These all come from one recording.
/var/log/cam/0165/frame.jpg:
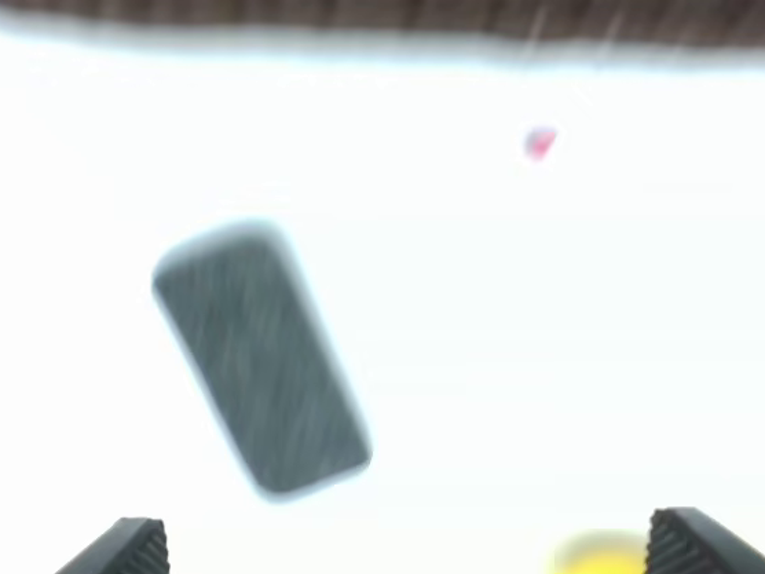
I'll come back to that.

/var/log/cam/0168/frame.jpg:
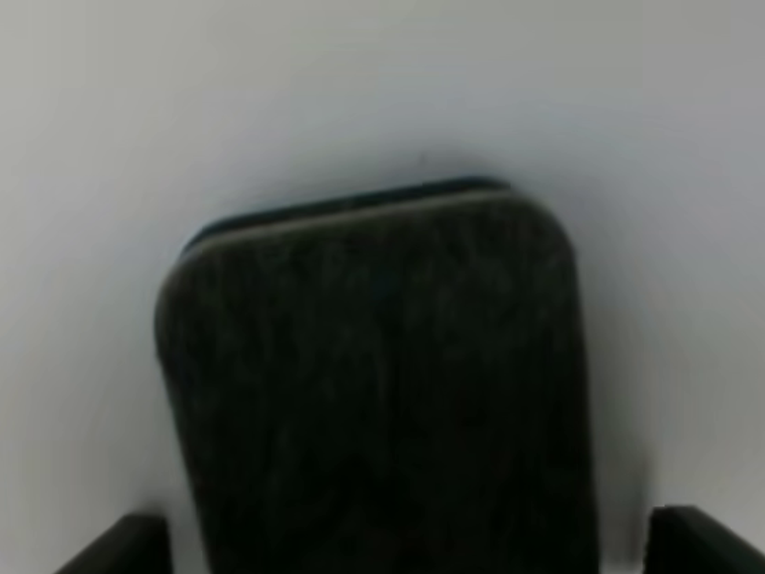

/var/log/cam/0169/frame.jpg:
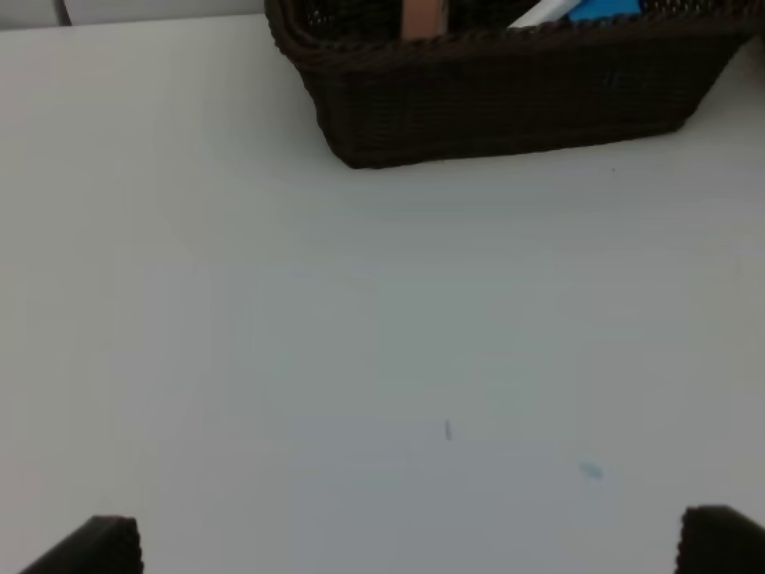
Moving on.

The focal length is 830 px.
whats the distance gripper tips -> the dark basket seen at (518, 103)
340 millimetres.
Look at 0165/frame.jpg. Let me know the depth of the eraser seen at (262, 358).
309 millimetres.
